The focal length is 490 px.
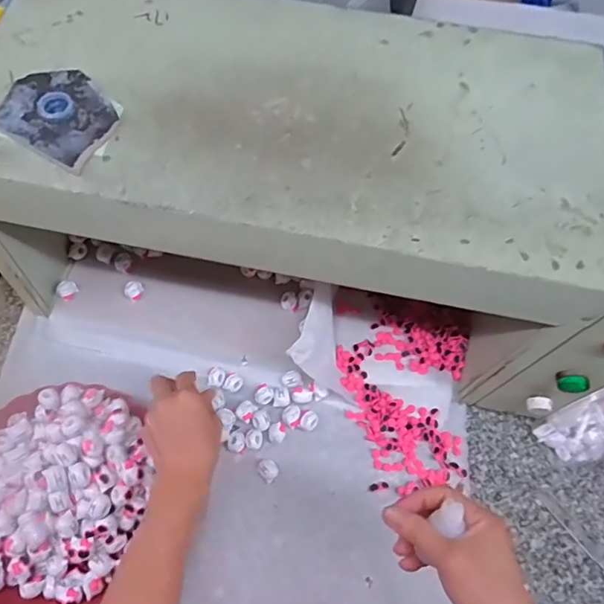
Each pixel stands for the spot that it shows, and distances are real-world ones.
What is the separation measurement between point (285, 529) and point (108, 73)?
513 millimetres

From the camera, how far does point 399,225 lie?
0.42 meters

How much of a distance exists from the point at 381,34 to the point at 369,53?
0.03 m

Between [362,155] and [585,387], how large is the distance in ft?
1.07

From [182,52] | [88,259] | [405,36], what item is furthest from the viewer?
[88,259]

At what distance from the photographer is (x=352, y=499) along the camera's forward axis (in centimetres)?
58.2

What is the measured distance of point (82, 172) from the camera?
1.316 feet

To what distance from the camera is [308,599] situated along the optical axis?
0.53 m

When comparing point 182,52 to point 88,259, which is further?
point 88,259

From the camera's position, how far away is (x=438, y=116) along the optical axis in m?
0.48

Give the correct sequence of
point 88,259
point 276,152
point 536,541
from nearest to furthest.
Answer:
1. point 276,152
2. point 536,541
3. point 88,259

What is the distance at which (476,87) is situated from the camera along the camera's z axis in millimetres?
505

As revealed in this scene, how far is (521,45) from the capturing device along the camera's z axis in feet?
1.81

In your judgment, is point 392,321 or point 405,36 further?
point 392,321

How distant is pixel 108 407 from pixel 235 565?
230 millimetres

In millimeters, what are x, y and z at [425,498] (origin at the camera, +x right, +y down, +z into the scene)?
(95, 155, 387)

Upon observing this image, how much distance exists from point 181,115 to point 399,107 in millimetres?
199

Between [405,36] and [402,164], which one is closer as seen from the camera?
[402,164]

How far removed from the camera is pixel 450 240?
41.5 centimetres

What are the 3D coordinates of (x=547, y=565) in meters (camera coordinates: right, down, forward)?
(0.278, 0.304, 0.577)

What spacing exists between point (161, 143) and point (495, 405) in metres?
0.52

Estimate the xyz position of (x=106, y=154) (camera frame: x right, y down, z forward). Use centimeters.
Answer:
(-16.7, -12.4, 41.3)

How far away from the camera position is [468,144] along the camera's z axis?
46.8 cm
